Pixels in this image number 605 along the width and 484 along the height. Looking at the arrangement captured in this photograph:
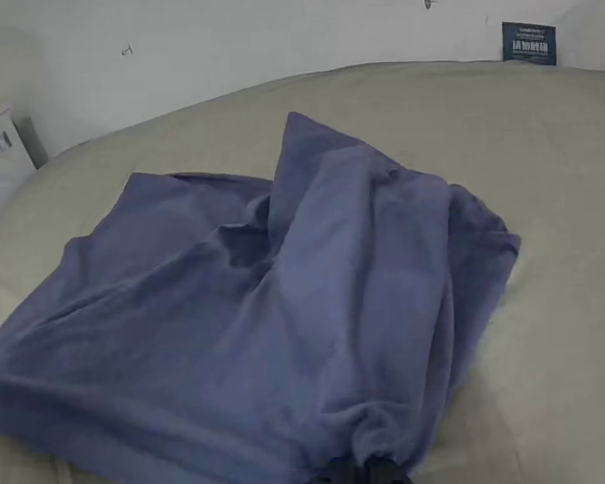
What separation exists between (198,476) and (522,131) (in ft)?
1.580

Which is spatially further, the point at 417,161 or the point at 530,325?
the point at 417,161

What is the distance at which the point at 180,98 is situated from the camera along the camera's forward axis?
114.5cm

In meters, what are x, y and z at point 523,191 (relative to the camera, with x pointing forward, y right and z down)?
(0.277, 0.198, -0.055)

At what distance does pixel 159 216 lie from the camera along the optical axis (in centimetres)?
37.0

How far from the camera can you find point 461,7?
2.714 ft

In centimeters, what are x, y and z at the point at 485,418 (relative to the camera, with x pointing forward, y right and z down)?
(14.4, 9.1, 8.8)

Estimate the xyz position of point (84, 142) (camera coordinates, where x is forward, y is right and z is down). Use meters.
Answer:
(1.292, -0.918, -0.449)

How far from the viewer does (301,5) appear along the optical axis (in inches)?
36.23

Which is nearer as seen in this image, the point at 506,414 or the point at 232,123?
the point at 506,414

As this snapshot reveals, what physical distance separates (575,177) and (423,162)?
162 millimetres

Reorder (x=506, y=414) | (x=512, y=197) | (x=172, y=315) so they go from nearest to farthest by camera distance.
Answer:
(x=506, y=414), (x=172, y=315), (x=512, y=197)

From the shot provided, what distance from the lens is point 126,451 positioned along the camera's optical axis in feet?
0.553

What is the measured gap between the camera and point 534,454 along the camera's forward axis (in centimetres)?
11.9

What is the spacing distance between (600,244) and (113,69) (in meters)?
1.454

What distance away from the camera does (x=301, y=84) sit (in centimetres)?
83.5

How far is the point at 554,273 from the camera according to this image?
0.200 metres

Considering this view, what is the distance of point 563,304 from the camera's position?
17.9 cm

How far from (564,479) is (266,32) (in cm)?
118.8

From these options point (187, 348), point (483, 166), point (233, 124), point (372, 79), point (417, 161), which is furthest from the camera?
point (372, 79)

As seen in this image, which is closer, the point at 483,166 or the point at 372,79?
the point at 483,166

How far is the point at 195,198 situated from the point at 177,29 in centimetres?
96.6

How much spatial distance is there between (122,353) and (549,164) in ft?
1.384
